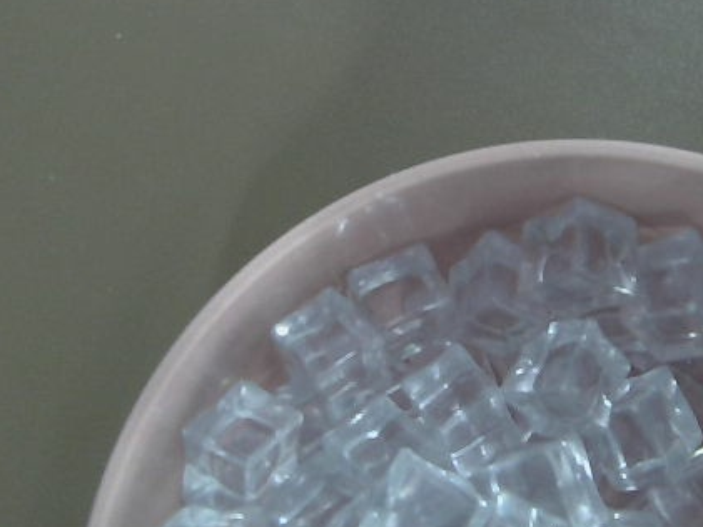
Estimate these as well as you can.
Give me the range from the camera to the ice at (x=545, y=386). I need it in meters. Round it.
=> approximately 0.20 m
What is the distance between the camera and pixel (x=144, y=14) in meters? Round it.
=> approximately 0.27 m
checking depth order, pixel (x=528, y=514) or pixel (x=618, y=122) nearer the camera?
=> pixel (x=528, y=514)
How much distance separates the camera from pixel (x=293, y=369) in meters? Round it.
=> approximately 0.20 m
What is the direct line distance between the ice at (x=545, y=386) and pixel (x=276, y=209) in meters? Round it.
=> approximately 0.11 m
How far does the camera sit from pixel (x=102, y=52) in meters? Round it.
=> approximately 0.27 m
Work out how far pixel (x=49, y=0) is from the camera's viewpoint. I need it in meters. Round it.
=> approximately 0.27 m
